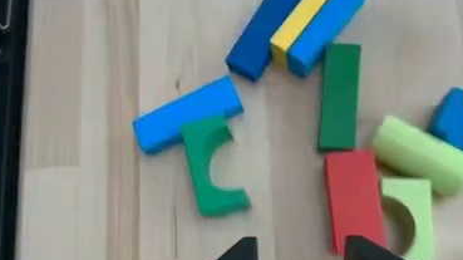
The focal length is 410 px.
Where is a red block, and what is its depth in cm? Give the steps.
Pixel: (350, 166)
Opposite edges: (329, 204), (380, 197)
Span in the image = √((380 − 329)² + (204 − 197)²) = 51 px
Physical span ≈ 3.0 cm
Distance = focal length × physical span ÷ span in the image = 410 × 3.0 ÷ 51 = 24.1 cm
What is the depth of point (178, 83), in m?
0.30
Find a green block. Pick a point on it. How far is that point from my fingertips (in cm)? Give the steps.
Where the fingertips would meet: at (300, 259), depth ≈ 10.9 cm
Green block: at (341, 60), depth ≈ 27.3 cm
Forward = object depth − fingertip depth = 27.3 − 10.9 = 16.4 cm
Right of the fingertips ≈ 4.4 cm
Down from the fingertips ≈ -10.5 cm
Straight-line distance = √(forward² + right² + down²) = √(16.4² + 4.4² + (-10.5)²) = 20.0 cm
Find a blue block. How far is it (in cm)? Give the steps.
Pixel: (213, 101)
Opposite edges: (137, 140), (236, 92)
Span in the image = √((236 − 137)² + (140 − 92)²) = 110 px
Physical span ≈ 7.5 cm
Distance = focal length × physical span ÷ span in the image = 410 × 7.5 ÷ 110 = 28.0 cm
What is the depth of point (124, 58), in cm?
30.8
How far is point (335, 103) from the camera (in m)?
0.27
